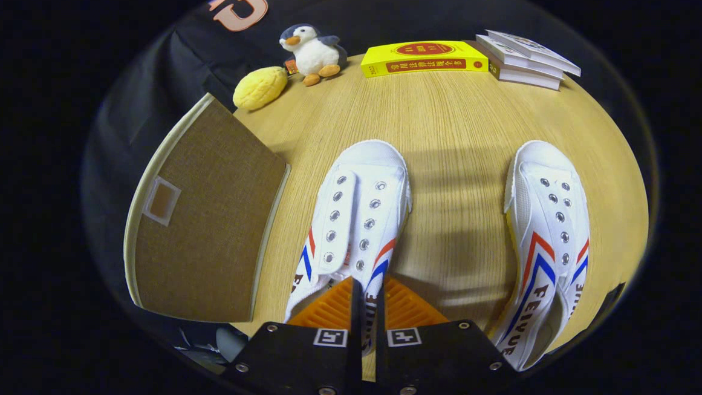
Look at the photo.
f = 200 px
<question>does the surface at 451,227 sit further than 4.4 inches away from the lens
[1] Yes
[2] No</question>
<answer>1</answer>
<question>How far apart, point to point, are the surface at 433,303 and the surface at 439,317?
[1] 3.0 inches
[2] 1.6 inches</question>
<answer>1</answer>
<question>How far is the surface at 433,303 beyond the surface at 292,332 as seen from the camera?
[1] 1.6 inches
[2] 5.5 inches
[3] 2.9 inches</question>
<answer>3</answer>
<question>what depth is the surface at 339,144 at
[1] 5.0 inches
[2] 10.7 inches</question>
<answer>2</answer>
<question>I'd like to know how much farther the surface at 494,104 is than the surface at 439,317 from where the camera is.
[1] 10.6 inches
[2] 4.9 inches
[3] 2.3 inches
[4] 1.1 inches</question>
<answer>2</answer>
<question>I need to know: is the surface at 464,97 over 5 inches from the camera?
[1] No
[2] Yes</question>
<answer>2</answer>
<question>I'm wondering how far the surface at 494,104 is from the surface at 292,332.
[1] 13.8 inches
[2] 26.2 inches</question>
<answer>1</answer>
